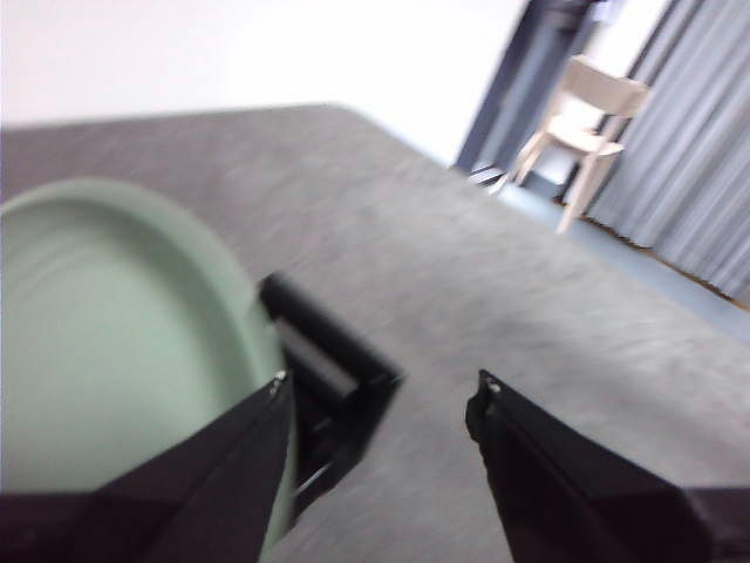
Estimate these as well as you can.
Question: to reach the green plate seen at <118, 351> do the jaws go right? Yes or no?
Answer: No.

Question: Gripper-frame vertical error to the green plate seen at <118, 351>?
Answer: Down 0.043m.

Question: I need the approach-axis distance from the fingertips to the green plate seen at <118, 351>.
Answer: 0.102m.

